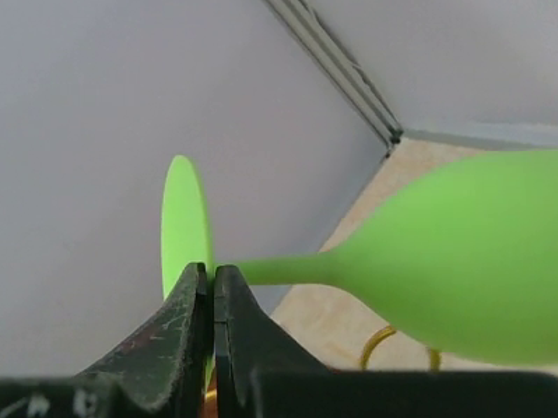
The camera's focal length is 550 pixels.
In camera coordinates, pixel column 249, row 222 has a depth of 83.3cm.
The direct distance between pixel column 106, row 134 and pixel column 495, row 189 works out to 59.9cm.
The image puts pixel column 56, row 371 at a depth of 72.6cm.
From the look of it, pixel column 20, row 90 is 63.0cm from the camera.
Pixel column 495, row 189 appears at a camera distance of 18.1cm.
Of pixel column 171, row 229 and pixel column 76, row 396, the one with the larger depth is pixel column 171, row 229.
